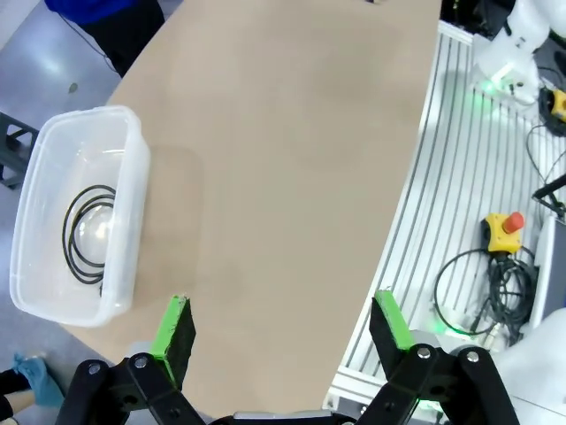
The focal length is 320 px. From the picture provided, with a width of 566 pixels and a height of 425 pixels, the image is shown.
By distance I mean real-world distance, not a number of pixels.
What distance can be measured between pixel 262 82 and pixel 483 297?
0.645 metres

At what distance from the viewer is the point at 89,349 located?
1308mm

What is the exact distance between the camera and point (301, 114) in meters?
0.544

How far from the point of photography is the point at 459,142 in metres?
0.680

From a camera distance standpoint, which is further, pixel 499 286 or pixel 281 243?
pixel 499 286

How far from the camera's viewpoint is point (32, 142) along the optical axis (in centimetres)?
145.3

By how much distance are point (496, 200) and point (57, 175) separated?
0.939 meters

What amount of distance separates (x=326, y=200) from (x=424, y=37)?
0.457 metres

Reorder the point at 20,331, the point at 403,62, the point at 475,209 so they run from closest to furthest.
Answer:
1. the point at 403,62
2. the point at 475,209
3. the point at 20,331

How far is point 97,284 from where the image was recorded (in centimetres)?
48.0

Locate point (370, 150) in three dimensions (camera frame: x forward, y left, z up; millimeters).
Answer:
(524, -151, 116)

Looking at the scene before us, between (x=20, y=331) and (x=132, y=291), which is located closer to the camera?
(x=132, y=291)

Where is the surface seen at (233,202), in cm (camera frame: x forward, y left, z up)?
(51.1, 7.8, 2.7)

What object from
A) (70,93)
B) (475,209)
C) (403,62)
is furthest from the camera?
(70,93)

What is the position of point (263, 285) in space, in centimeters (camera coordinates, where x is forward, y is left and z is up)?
(47.8, 2.8, -10.0)

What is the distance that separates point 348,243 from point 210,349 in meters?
0.269

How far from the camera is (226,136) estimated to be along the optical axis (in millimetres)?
539

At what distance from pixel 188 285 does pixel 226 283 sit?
0.062 metres

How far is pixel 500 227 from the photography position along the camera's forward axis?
57.0 centimetres

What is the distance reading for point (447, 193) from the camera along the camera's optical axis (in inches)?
25.63

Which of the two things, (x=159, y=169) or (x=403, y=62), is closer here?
(x=159, y=169)

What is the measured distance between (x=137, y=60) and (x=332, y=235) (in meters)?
0.553

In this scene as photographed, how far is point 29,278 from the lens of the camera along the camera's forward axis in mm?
409
